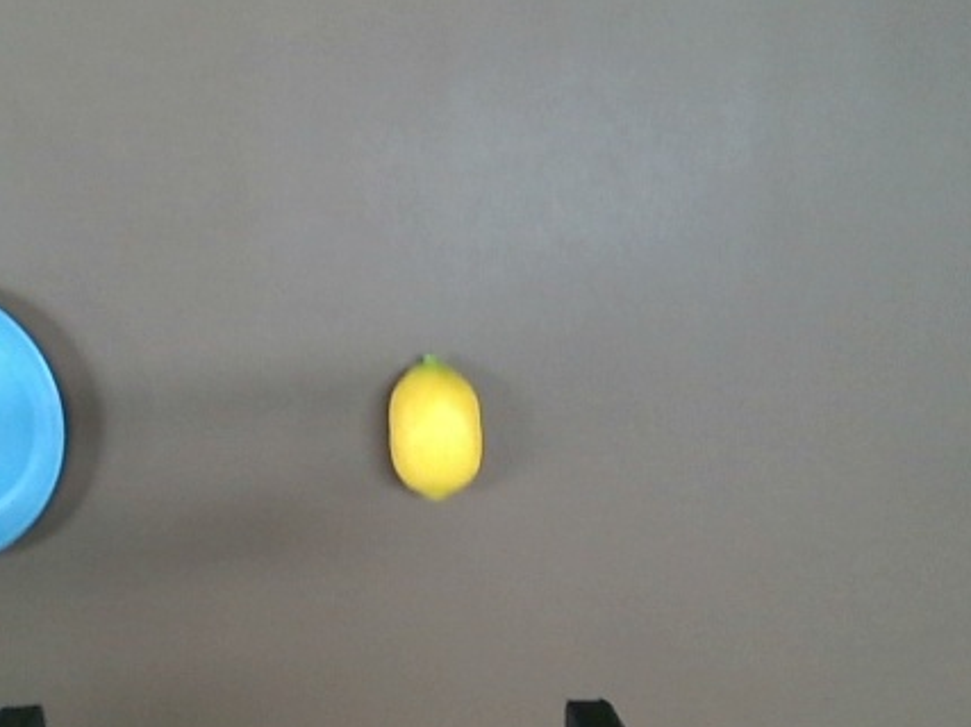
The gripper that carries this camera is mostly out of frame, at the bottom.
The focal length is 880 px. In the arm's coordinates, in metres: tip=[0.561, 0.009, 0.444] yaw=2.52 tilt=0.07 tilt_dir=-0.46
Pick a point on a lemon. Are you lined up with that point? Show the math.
Lemon: pixel (435, 419)
Spot straight below the gripper: (387, 399)
Error right in the picture ~ 0.032 m
Error up in the picture ~ -0.004 m
Picture right, in the arm's axes = (cos(yaw), sin(yaw)) = (cos(2.52), sin(2.52)) = (-0.813, 0.582)
Picture up, in the arm's axes = (-sin(yaw), cos(yaw)) = (-0.582, -0.813)
Move = error right * picture right + error up * picture up = 0.032 * (-0.813, 0.582) + (-0.004) * (-0.582, -0.813) = (-0.024, 0.022) m
New position = tip + move = (0.561, 0.009) + (-0.024, 0.022) = (0.537, 0.031) m
Length of the move = sqrt((-0.024)**2 + 0.022**2) = 0.033 m
Lined up (within 0.02 m)? 0.033 >= 0.02, so no
